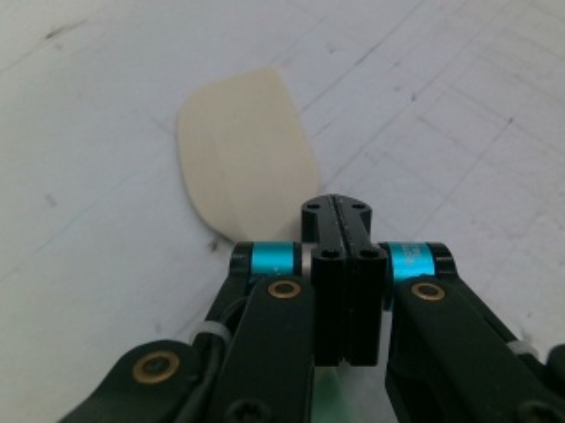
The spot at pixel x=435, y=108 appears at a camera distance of 133 mm.
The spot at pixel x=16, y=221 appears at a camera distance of 122 mm.
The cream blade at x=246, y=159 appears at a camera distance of 128 mm.
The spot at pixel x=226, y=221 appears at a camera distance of 118 mm.
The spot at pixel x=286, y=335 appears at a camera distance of 57 mm.
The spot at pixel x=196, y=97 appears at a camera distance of 141 mm.
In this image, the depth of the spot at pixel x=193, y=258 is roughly 114 mm.
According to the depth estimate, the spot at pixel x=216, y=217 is 119 mm from the camera.
